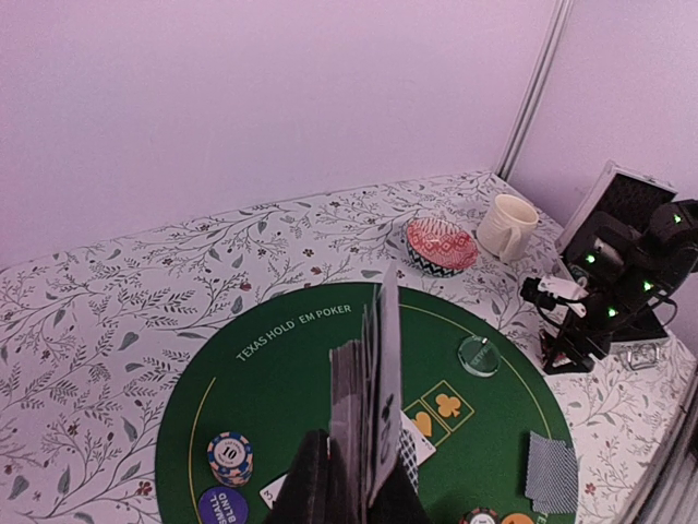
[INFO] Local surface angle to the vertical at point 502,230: 3 deg
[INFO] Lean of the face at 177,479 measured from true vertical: 90 deg
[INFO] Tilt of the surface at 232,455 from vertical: 89 deg
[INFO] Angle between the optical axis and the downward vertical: 48 deg
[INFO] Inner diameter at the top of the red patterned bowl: 0.11 m
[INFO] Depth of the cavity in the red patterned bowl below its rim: 0.04 m
